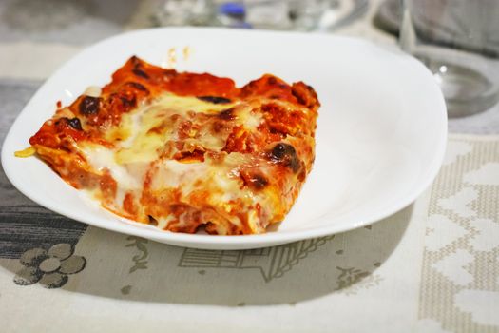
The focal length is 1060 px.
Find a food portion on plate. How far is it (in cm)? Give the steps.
Pixel: (184, 147)
Opposite edges: (30, 139), (313, 153)
Span in pixels = √((313 - 30)² + (153 - 139)²) = 283 px
Actual span ≈ 14.0 cm
Depth = focal length · actual span / span in pixels = 1060 · 14.0 / 283 = 52.4 cm
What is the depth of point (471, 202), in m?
0.55
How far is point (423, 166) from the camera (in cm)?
50.2
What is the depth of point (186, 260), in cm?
51.5
